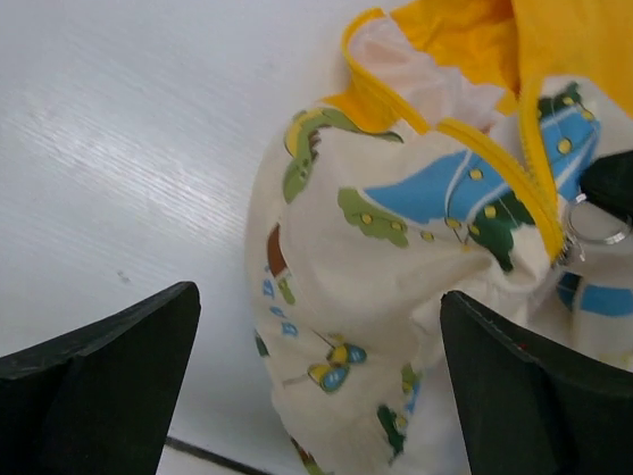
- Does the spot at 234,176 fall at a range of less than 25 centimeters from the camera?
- Nope
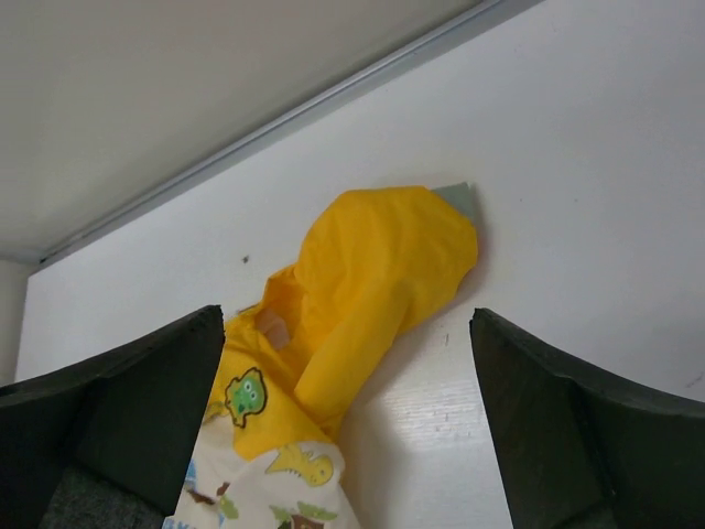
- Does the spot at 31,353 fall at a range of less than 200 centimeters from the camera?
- Yep
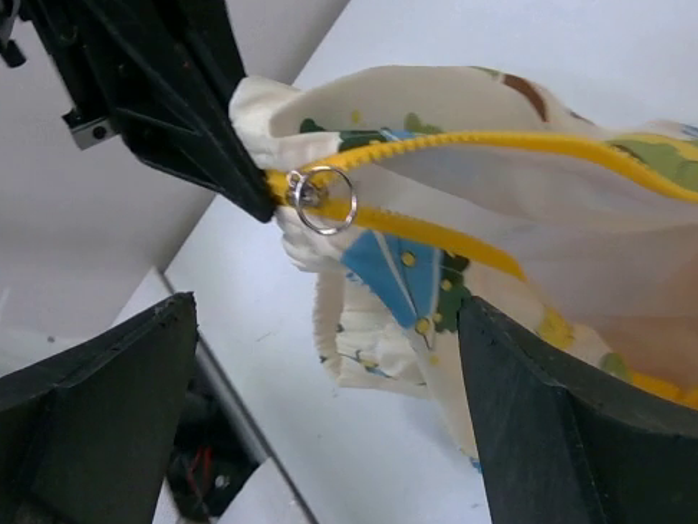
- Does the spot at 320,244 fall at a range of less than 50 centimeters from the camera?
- Yep
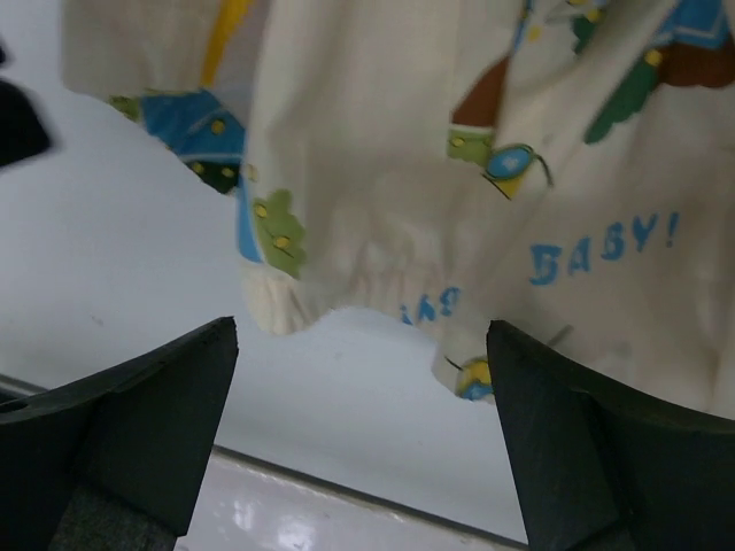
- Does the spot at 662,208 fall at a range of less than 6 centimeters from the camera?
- Nope
